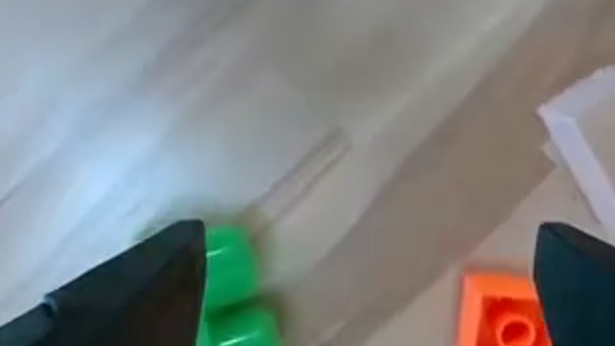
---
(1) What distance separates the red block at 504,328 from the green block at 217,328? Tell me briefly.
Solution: Close to 10.1 cm.
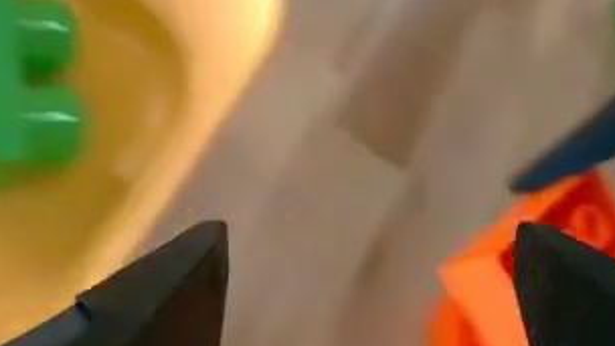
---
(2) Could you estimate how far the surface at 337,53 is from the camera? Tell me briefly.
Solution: Looks like 28.3 cm.
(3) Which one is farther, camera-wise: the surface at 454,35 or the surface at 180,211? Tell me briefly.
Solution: It would be the surface at 454,35.
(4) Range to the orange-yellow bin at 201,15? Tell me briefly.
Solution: About 21.8 cm.
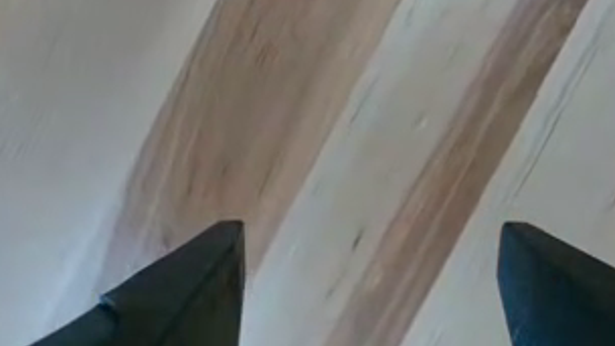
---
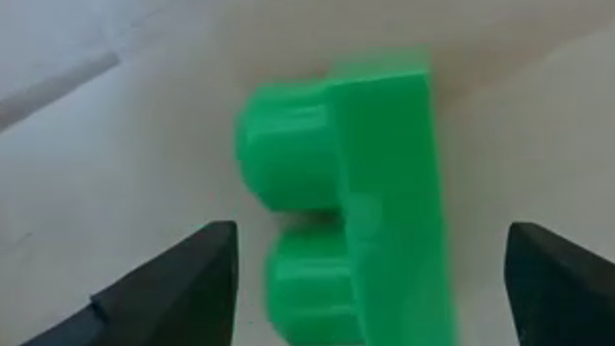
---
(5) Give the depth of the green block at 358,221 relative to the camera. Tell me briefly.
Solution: The green block at 358,221 sits about 12.5 cm away.
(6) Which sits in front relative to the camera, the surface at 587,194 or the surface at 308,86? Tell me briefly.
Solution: The surface at 308,86 is closest.
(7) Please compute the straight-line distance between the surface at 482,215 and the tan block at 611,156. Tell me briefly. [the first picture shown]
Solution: My estimate is 4.9 cm.
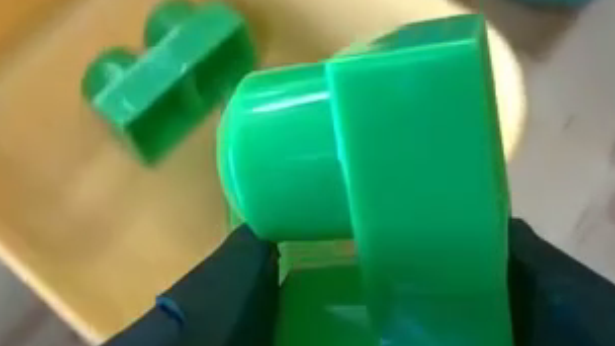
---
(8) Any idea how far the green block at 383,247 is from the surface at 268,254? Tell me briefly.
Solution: I'd say 1.7 cm.
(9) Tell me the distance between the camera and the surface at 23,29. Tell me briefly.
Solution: I'd say 27.7 cm.
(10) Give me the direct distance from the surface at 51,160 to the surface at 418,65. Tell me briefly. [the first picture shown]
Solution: The distance is about 13.4 cm.
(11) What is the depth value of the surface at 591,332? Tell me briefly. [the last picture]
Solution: It's roughly 6.9 cm from the lens.
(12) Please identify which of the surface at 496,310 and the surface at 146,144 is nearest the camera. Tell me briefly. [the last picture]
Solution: The surface at 496,310, I think.
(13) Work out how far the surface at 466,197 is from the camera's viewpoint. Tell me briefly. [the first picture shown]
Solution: It's roughly 24.0 cm from the lens.
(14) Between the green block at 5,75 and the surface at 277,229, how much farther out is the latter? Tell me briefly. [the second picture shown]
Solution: Just about 5.4 cm.
